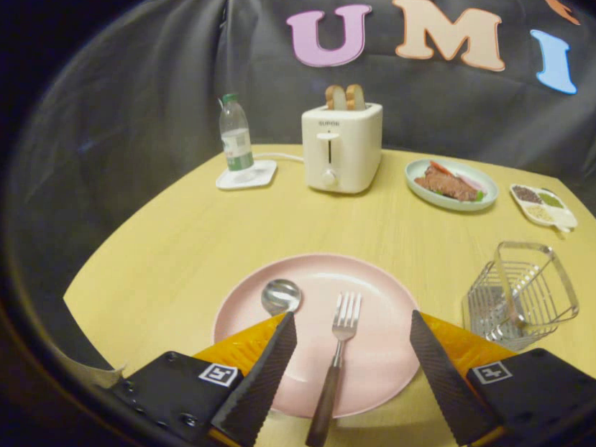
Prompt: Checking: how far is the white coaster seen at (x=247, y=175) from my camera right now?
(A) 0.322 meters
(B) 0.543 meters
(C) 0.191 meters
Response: B

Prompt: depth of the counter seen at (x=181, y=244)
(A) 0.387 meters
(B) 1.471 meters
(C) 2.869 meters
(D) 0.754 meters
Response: A

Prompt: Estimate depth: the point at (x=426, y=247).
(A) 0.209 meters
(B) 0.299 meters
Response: B

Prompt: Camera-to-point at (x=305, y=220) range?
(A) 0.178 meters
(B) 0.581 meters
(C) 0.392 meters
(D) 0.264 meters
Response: C

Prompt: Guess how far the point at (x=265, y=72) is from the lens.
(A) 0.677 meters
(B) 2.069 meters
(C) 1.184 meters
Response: A

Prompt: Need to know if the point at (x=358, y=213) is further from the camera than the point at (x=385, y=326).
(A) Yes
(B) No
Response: A

